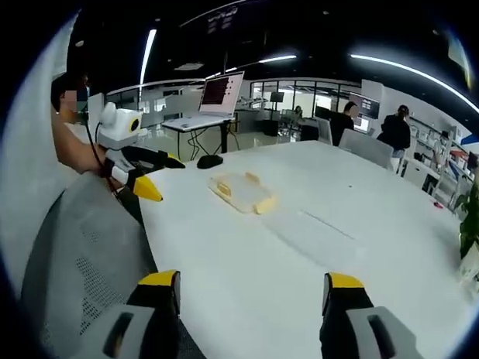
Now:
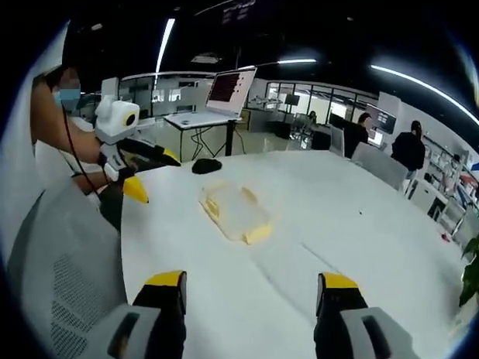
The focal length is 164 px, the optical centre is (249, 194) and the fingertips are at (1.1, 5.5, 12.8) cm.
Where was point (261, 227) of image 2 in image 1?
[267, 200]
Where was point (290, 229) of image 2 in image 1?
[291, 201]
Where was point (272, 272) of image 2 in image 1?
[281, 232]
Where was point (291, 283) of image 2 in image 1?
[300, 239]
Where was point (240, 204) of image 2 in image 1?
[246, 186]
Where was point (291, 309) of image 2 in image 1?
[303, 258]
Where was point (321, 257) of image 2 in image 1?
[322, 220]
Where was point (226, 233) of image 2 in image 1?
[239, 208]
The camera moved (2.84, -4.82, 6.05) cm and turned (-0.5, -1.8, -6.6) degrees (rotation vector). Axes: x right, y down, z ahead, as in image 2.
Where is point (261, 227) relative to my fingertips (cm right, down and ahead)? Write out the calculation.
Match in image 1: (267, 200)
Lens distortion: small
Without the rotation = (267, 200) rotated by (0.5, 1.8, 6.6) degrees = (271, 201)
Disparity in y = 201 - 227 = -26 px
Pixels from centre = 201 - 194 = 7 px
Depth = (focal length * move down - pixels from centre * move ahead) / disparity = (164 * (-4.82) - 7 * 6.05) / (-26) = (-790.48 - 42.35) / (-26) = -832.83 / (-26) = 32.0 cm
Right of the camera: about 2.5 cm
Down from the camera: about 6.6 cm
From the fingertips = (right, down, depth) - fingertips = (2.5, 6.6, 32.0) - (1.1, 5.5, 12.8) = (1.4, 1.1, 19.2) cm
Between the fingers? no
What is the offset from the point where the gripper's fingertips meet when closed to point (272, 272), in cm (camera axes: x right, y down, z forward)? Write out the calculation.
Match in image 1: (281, 232)
Lens distortion: too large to triangulate
Depth: about 24.2 cm
Right of the camera: about 3.8 cm
Down from the camera: about 12.7 cm
From the fingertips = (right, down, depth) - fingertips = (3.8, 12.7, 24.2) - (1.1, 5.5, 12.8) = (2.7, 7.2, 11.4) cm
Between the fingers? no
